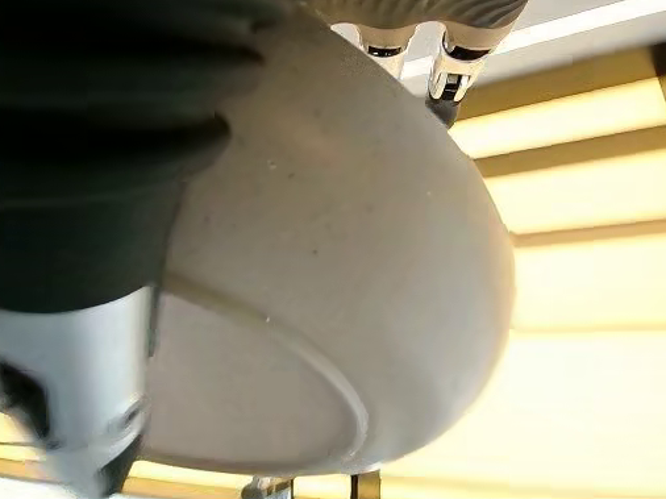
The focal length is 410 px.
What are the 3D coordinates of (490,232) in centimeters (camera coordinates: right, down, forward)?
(4.4, -0.5, 11.9)

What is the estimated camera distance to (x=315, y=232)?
0.304ft

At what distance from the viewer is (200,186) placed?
8.6 centimetres

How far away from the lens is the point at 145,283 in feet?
0.264

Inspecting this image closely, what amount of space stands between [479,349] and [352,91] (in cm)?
9.7

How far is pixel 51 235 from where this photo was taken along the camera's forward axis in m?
0.064

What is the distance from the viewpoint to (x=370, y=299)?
0.330 feet

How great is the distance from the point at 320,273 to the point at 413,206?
0.027m

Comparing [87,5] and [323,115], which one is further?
[323,115]

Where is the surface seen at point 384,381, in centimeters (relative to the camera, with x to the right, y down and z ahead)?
(1.4, 3.5, 11.3)

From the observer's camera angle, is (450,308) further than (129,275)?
Yes

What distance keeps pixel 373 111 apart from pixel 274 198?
3.0 centimetres

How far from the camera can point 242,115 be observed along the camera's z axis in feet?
0.276

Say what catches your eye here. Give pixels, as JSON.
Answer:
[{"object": "pale underside", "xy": [354, 304]}]

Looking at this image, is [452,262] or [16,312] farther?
[452,262]

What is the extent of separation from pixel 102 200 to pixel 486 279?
0.320ft

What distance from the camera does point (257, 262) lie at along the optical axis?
91 mm

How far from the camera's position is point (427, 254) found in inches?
4.02
